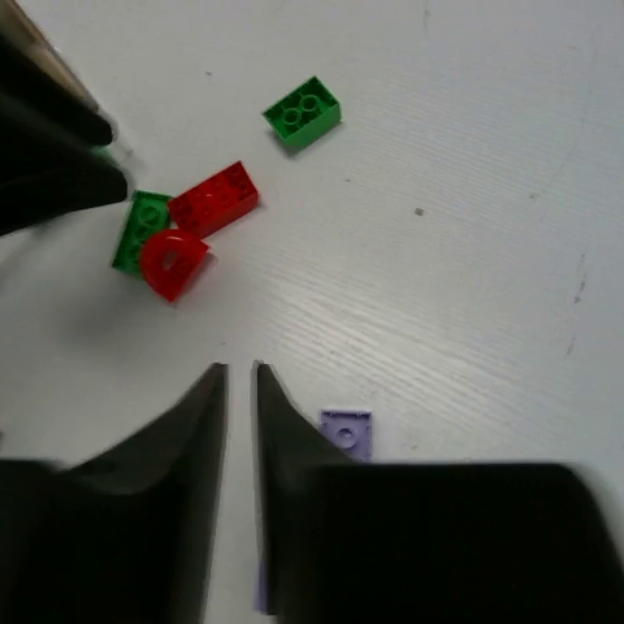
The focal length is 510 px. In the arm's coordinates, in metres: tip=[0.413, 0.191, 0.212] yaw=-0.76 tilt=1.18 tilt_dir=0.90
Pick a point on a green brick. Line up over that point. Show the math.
Green brick: pixel (307, 113)
Where the gripper would land: (320, 425)
Gap right in the image ≈ 0.001 m
Gap up in the image ≈ 0.217 m
Image right, in the arm's axes = (cos(yaw), sin(yaw)) = (cos(-0.76), sin(-0.76)) = (0.725, -0.689)
Image up, in the arm's axes = (-sin(yaw), cos(yaw)) = (0.689, 0.725)
Move = gap right × image right + gap up × image up = 0.001 × (0.725, -0.689) + 0.217 × (0.689, 0.725) = (0.150, 0.157) m
New position = tip + move = (0.413, 0.191) + (0.150, 0.157) = (0.563, 0.348) m
Distance to move = √(0.150² + 0.157²) = 0.217 m
Lined up already (within 0.02 m)? 0.217 ≥ 0.02, so no
